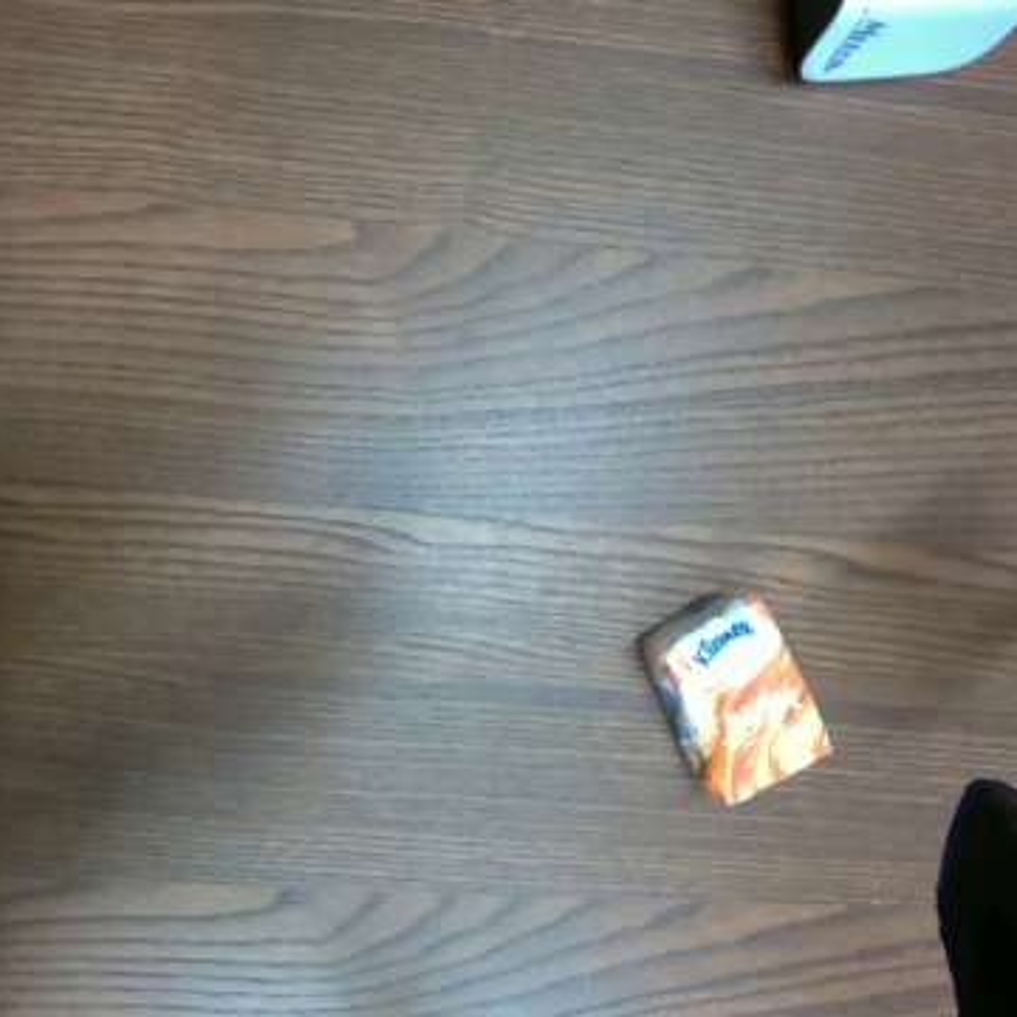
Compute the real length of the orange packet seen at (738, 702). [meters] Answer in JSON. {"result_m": 0.079}
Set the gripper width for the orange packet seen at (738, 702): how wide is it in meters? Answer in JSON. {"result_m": 0.056}
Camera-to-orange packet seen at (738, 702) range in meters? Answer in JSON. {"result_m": 0.375}
